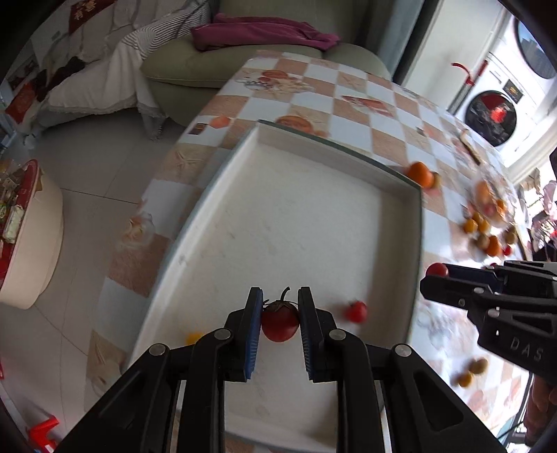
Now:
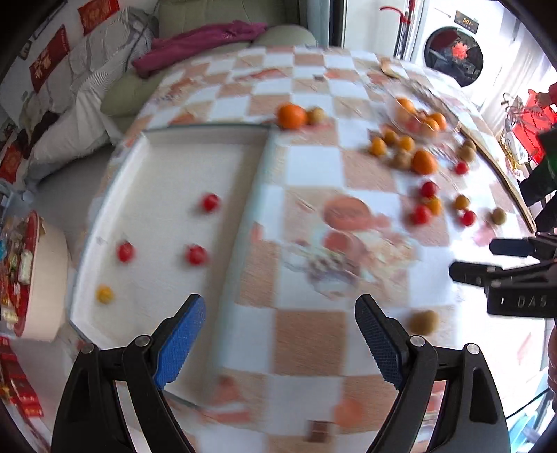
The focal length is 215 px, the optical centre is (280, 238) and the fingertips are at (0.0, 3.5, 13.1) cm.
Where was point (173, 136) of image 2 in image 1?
[293, 141]
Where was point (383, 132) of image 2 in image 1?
[470, 210]
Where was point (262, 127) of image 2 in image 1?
[401, 178]
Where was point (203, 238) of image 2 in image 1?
[353, 288]
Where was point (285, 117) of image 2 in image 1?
[420, 175]
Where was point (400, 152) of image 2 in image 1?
[482, 234]
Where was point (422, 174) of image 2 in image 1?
[490, 255]
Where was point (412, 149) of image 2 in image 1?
[488, 232]
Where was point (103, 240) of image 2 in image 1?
[184, 257]
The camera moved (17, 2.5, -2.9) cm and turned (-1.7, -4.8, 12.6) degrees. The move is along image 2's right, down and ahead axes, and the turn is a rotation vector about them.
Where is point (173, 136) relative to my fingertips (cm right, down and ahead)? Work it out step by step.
Match in image 1: (293, 141)
Lens distortion: too large to triangulate
Estimated depth ≈ 25.1 cm
Right of the camera ≈ -15.1 cm
Down from the camera ≈ -14.4 cm
From the fingertips = (right, down, depth) - fingertips = (-15.1, -14.4, 25.1) - (0.0, 3.5, 13.1) = (-15.1, -17.9, 12.0) cm
Between the fingers? no
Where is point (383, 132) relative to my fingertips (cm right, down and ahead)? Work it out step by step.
Match in image 1: (470, 210)
Lens distortion: too large to triangulate
Estimated depth ≈ 23.4 cm
Right of the camera ≈ 13.6 cm
Down from the camera ≈ -13.9 cm
From the fingertips = (right, down, depth) - fingertips = (13.6, -13.9, 23.4) - (0.0, 3.5, 13.1) = (13.6, -17.4, 10.3) cm
Between the fingers? no
